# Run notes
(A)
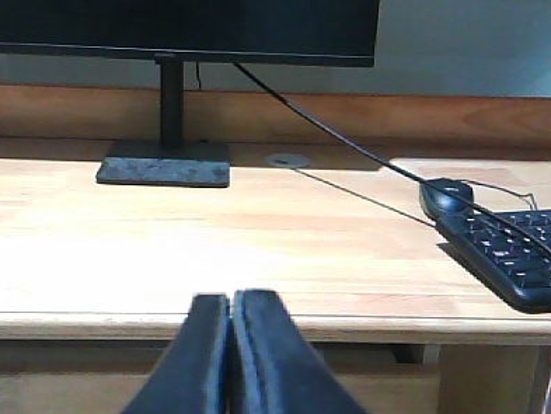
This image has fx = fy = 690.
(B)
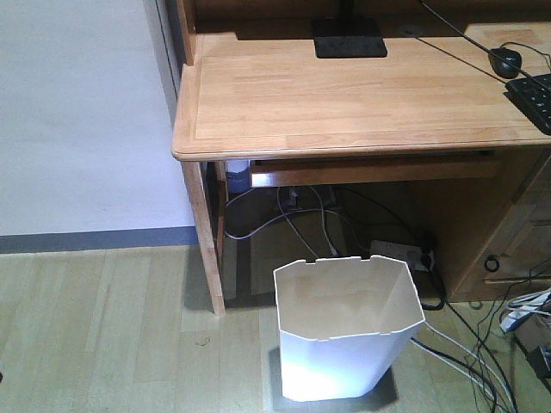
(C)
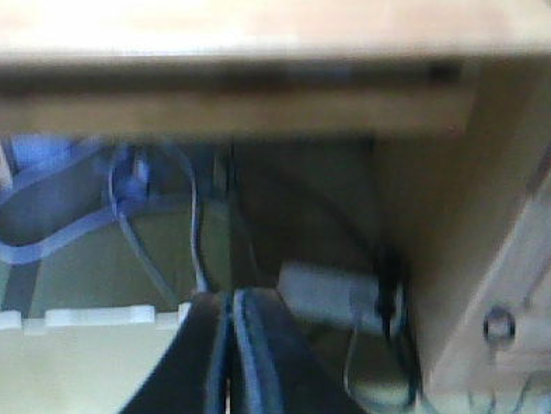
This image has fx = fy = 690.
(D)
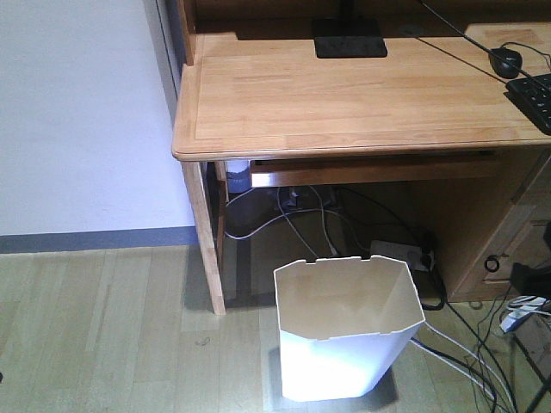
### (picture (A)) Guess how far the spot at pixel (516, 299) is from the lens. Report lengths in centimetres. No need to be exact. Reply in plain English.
It's 67 cm away.

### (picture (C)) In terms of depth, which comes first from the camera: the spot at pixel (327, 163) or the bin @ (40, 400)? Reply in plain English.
The bin @ (40, 400), it seems.

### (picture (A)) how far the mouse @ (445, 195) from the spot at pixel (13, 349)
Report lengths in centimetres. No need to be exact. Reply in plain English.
Somewhere around 51 cm.

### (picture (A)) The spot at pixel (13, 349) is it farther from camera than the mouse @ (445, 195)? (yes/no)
no

